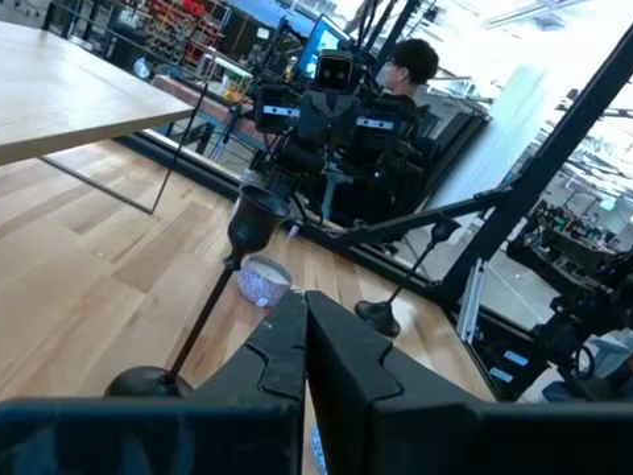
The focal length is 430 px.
<question>The black candle holder at (140, 383) - right of the hand or not? Answer yes or no.</question>
<answer>no</answer>
<question>Tell me how far into the scene the black candle holder at (140, 383) sits, measured from the camera. [centimeters] No need to be exact.</question>
<answer>27 cm</answer>
